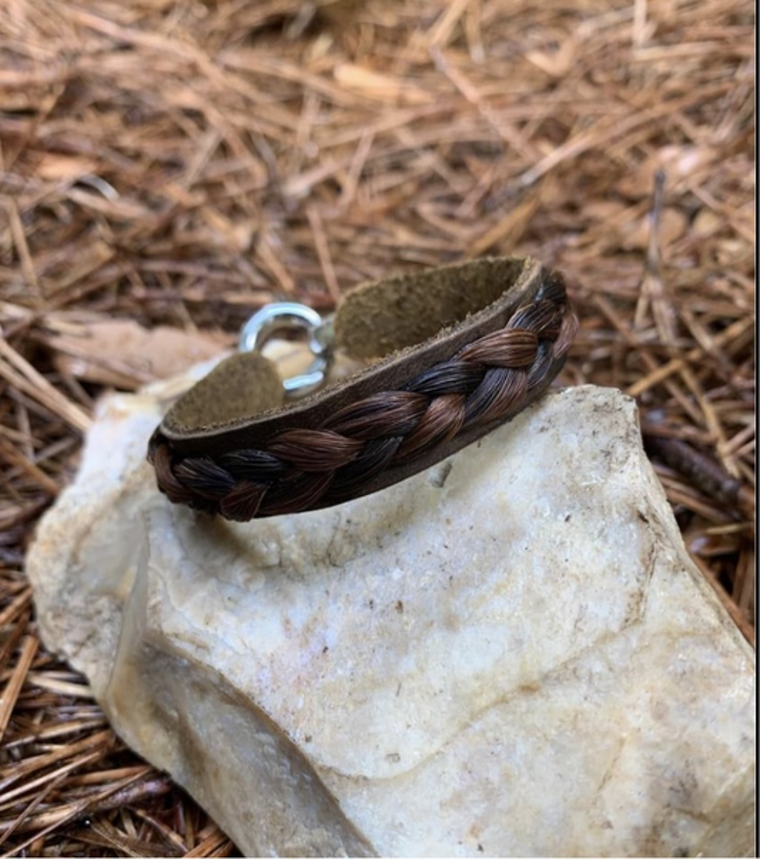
Operator: For a two-finger grasp, how wide is the dark braided cord at (380, 424)? Reply in plain English.
Robot: Probably around 1.0 centimeters.
Operator: Before I do anything, I need to know how wide the metal clasp at (293, 321) is. Reply in plain English.
Robot: Somewhere near 1.6 centimeters.
Operator: Estimate the camera's range to the dark braided cord at (380, 424). Reply in plain English.
Robot: It's 18.2 centimeters away.
Operator: what is distance of the metal clasp at (293, 321) to the camera
Reply in plain English.
Robot: The metal clasp at (293, 321) sits about 23.8 centimeters away.
